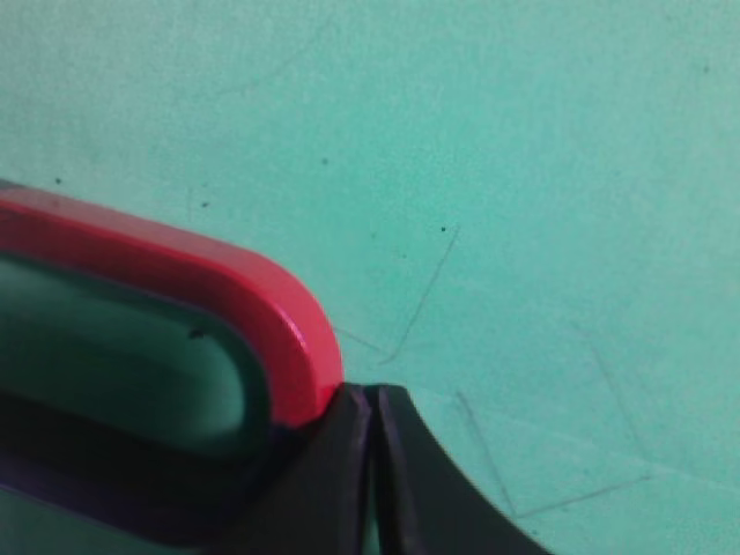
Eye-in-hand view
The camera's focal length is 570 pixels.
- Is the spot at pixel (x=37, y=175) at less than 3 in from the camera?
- No.
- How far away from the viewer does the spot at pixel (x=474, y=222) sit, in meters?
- 0.116 m.
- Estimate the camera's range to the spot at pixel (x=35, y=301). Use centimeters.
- 13.6 cm.
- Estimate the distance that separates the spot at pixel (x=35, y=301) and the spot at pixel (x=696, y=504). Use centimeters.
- 15.3 cm.
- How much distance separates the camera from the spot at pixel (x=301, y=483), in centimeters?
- 7.8 cm.
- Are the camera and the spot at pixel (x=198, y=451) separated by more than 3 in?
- Yes.
